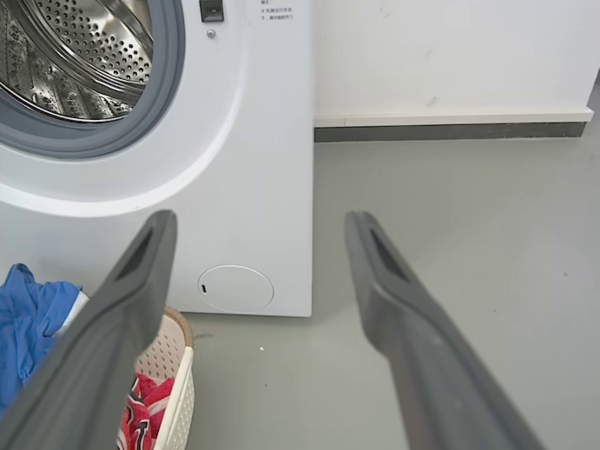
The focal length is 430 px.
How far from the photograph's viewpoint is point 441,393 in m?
0.075

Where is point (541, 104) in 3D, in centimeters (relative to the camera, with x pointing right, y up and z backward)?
(58.8, 29.7, -109.0)

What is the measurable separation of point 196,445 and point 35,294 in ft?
0.956

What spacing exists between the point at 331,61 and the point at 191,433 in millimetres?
837

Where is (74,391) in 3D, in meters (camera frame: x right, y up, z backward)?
(-0.035, -0.026, -0.063)

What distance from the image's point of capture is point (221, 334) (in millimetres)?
698

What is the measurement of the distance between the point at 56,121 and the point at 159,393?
387mm

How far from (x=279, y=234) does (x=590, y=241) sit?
642 mm

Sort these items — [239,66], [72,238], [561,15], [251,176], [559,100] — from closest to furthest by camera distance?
[239,66]
[251,176]
[72,238]
[561,15]
[559,100]

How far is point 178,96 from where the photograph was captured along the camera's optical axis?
463 mm

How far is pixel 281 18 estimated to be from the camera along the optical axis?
38.9 cm

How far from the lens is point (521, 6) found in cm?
94.7

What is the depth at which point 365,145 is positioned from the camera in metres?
1.137

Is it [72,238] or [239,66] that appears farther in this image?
[72,238]

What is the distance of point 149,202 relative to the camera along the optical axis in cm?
53.6

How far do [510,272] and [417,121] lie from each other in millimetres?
458

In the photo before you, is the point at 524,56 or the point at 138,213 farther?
the point at 524,56

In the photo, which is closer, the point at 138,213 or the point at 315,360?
the point at 138,213

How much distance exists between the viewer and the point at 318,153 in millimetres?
1116

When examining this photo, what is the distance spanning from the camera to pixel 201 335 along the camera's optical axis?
0.695 m

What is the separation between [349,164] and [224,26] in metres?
0.694

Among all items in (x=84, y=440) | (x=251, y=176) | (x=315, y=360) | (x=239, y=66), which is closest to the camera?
(x=84, y=440)

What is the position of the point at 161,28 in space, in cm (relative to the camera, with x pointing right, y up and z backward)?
(-14.1, 20.0, -41.0)
